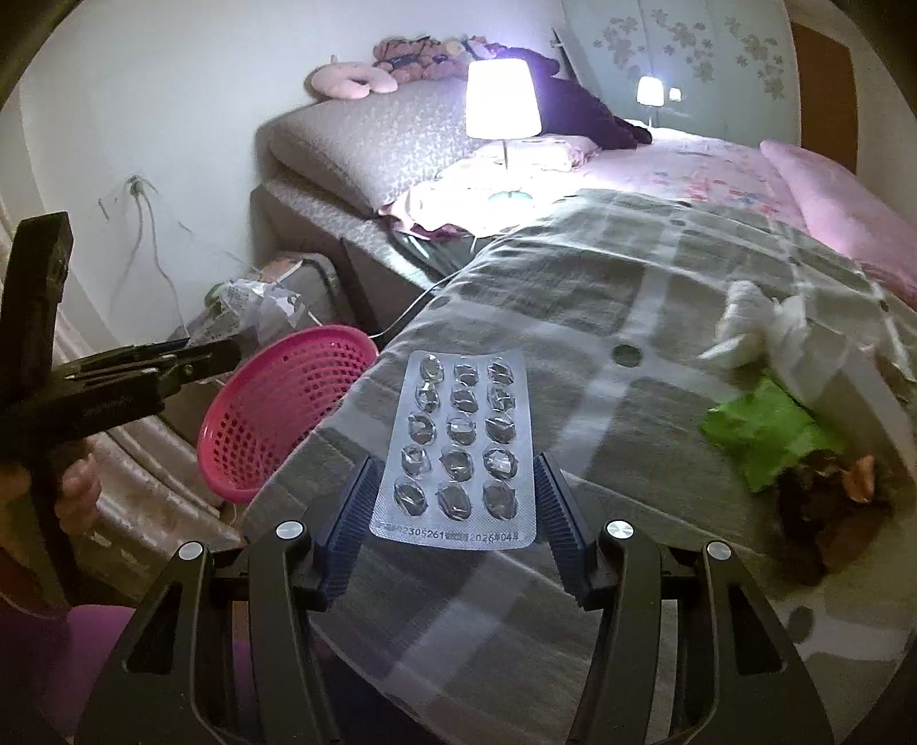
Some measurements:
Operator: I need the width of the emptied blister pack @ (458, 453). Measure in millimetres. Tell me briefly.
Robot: Width-wise, the emptied blister pack @ (458, 453) comes in at 54 millimetres.
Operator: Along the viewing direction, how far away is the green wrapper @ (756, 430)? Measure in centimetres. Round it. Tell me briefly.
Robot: The range from the camera to the green wrapper @ (756, 430) is 11 centimetres.
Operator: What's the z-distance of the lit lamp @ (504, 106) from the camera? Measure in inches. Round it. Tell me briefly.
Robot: The camera sees the lit lamp @ (504, 106) at a depth of 22 inches.
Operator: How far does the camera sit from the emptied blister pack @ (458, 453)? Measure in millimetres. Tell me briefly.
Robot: The emptied blister pack @ (458, 453) appears at a camera distance of 129 millimetres.
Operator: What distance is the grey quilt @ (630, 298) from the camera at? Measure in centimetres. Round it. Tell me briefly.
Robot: The grey quilt @ (630, 298) is at a depth of 20 centimetres.
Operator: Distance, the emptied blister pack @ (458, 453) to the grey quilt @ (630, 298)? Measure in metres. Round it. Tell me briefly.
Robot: The emptied blister pack @ (458, 453) and the grey quilt @ (630, 298) are 0.15 metres apart.
